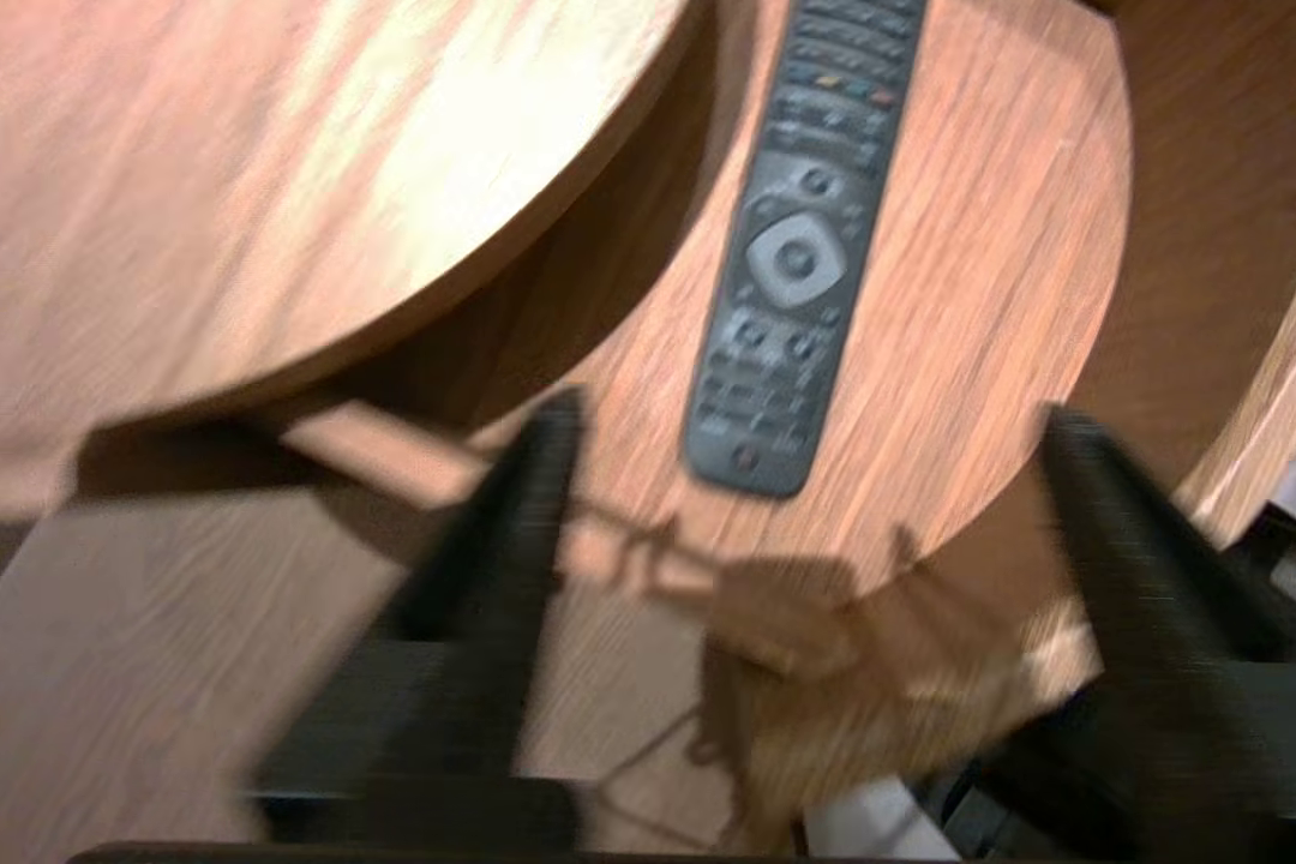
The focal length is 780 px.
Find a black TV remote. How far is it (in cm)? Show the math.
Position in the image: (785, 295)
Edge pixels: (735, 221), (867, 254)
Size in pixels = √((867 − 735)² + (254 − 221)²) = 136 px
Physical size ≈ 4.9 cm
Distance = focal length × physical size / size in pixels = 780 × 4.9 / 136 = 28.1 cm
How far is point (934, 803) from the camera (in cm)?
54.2
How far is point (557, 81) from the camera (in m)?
0.190
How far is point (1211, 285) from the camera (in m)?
0.225
